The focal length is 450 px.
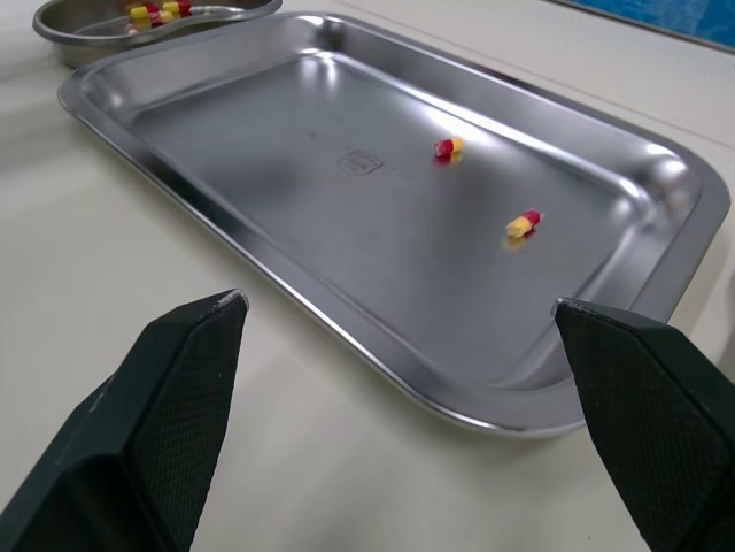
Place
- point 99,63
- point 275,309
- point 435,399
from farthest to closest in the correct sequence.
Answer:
1. point 99,63
2. point 275,309
3. point 435,399

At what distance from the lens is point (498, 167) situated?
247 millimetres

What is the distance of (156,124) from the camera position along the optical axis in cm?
25.4

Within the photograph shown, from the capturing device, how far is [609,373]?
0.08 m

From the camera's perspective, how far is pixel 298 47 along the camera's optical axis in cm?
32.6

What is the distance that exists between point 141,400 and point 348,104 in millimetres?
260

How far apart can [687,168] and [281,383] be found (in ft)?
0.70

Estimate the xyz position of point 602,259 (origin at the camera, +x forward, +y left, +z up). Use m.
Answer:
(0.200, -0.105, 0.009)

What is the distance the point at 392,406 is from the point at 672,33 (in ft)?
1.64

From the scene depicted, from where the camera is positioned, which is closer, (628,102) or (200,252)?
(200,252)

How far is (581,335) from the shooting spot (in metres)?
0.09

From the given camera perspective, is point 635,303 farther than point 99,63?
No

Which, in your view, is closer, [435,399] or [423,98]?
[435,399]

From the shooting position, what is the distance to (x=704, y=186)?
0.667 ft

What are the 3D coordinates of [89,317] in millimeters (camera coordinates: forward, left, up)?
(164, 103, -14)

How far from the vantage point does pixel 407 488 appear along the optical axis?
5.08 inches

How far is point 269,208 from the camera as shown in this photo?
21.0 cm

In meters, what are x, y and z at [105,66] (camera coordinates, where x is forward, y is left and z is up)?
(0.248, 0.148, 0.119)

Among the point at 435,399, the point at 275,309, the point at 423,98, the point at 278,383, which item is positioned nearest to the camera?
the point at 435,399

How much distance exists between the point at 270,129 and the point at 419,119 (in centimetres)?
9.2

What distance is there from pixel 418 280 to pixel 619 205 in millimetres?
123

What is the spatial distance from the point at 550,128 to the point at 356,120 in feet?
0.37

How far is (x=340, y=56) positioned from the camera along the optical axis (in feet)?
1.08
